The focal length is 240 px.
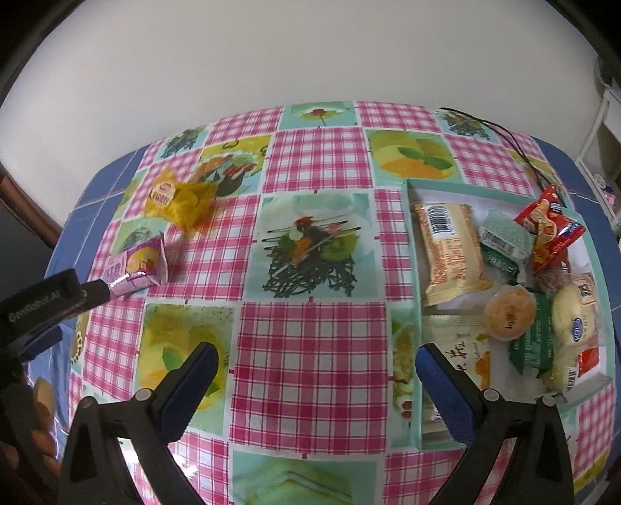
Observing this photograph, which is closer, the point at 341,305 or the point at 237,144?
the point at 341,305

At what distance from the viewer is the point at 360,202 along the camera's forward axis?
23.7cm

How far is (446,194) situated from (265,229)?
0.19 metres

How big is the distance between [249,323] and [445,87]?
474mm

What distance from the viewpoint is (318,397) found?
0.543 feet

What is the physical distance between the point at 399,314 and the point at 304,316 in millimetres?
79

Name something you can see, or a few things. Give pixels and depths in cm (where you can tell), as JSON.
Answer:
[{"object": "black cable", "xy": [520, 151]}, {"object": "pale green tray", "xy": [413, 249], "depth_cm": 17.6}]

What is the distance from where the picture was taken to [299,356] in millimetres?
181

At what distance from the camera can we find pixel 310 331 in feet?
0.62

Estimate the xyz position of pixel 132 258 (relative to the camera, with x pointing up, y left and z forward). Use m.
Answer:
(0.017, 0.194, 0.200)

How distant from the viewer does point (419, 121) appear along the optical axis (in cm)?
28.9

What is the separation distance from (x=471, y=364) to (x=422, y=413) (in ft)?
0.17

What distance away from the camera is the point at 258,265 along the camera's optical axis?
22.0 cm

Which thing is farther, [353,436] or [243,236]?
[243,236]

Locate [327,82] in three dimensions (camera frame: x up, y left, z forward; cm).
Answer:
(31.8, -2.1, 30.5)

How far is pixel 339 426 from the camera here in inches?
6.05

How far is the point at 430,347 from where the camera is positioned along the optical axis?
0.311ft

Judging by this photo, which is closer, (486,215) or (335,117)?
(486,215)
